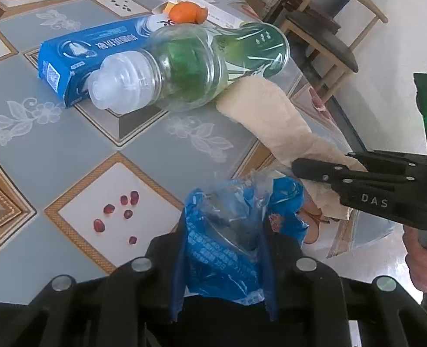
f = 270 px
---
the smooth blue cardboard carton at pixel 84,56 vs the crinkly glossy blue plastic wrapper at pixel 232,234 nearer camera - The crinkly glossy blue plastic wrapper.
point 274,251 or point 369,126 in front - Point 274,251.
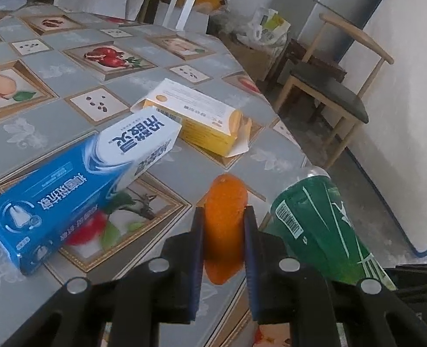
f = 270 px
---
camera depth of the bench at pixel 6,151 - 20cm.
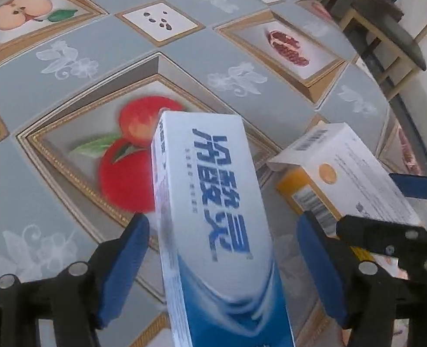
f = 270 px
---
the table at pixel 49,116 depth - 15cm.
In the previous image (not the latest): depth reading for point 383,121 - 143cm.
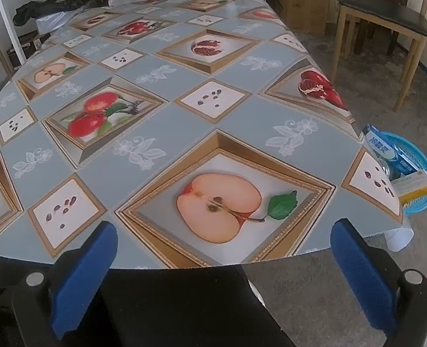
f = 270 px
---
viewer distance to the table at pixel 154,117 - 30cm.
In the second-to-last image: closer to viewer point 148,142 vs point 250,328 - Point 250,328.
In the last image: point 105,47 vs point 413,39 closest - Point 105,47.
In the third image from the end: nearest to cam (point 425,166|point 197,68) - Point 197,68.
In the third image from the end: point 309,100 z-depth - 204cm.
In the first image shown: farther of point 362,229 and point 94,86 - Point 362,229.
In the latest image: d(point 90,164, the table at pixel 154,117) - 9cm.
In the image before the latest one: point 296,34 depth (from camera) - 30cm.
